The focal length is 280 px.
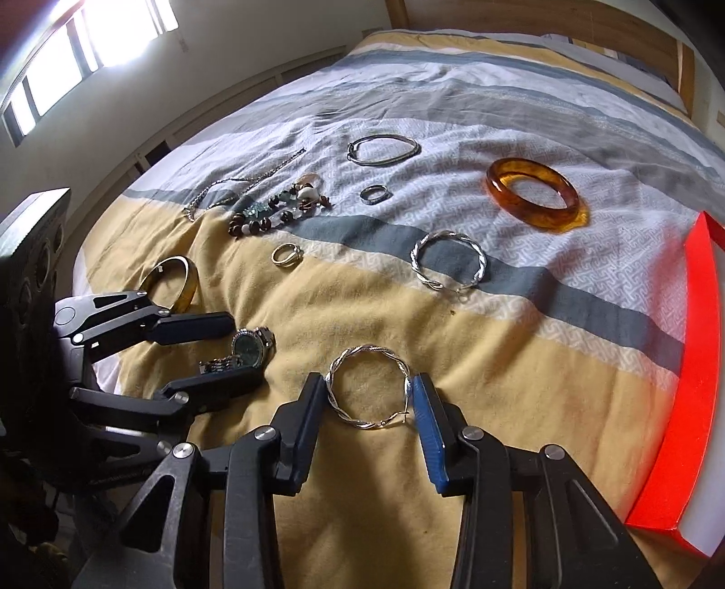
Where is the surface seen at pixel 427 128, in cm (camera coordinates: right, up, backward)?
(6.1, 18.6, -24.1)

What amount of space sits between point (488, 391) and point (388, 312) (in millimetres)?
57

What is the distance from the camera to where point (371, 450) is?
0.314 feet

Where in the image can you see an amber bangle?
(535,194)

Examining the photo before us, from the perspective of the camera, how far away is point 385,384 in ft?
0.365

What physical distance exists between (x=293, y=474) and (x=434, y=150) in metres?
0.242

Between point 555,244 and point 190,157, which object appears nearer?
point 555,244

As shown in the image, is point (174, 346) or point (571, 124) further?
point (571, 124)

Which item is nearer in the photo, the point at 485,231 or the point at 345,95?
the point at 485,231

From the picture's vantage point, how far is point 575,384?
0.092 m

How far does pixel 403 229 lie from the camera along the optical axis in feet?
0.522

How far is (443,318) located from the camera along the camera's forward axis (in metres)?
0.122

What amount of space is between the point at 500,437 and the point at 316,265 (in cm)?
13.2

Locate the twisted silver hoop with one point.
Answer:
(369, 385)

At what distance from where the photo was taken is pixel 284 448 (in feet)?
0.242

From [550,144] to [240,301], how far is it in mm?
294

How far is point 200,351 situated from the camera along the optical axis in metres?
0.147

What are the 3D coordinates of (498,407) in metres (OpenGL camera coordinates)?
(0.050, -0.038, -0.096)

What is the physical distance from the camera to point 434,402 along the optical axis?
0.093m
